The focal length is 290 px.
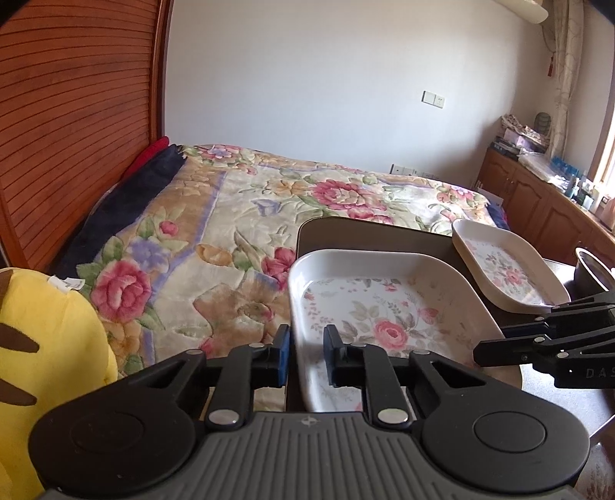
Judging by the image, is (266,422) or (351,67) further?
(351,67)

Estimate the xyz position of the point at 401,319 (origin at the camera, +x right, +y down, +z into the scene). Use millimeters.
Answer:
(64, 36, 193)

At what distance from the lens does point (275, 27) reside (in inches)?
50.75

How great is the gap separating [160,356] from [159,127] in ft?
2.667

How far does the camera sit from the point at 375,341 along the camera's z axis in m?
0.176

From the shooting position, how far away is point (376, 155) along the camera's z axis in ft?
6.153

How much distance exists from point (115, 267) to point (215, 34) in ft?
5.616

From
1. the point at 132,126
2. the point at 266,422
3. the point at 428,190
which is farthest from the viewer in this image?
the point at 428,190

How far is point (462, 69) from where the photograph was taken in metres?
1.423

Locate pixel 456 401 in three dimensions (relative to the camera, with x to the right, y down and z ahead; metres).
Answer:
(0.036, 0.033, 0.059)

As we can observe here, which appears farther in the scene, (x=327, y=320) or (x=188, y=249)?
(x=188, y=249)

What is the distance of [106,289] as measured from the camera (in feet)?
1.300

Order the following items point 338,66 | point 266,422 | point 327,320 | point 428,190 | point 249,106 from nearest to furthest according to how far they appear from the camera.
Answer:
point 266,422, point 327,320, point 428,190, point 338,66, point 249,106

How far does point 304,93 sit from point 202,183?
1.222 metres

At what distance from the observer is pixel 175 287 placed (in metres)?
0.488

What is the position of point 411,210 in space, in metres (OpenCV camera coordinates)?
(0.368, -0.212, 0.995)

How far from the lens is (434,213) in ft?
3.320

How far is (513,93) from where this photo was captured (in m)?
1.472

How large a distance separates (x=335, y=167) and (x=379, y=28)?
1.139m

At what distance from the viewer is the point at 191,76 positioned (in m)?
1.440

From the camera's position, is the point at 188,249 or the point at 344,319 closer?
the point at 344,319

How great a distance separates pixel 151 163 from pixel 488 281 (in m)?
0.883

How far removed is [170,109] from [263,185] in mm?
1316
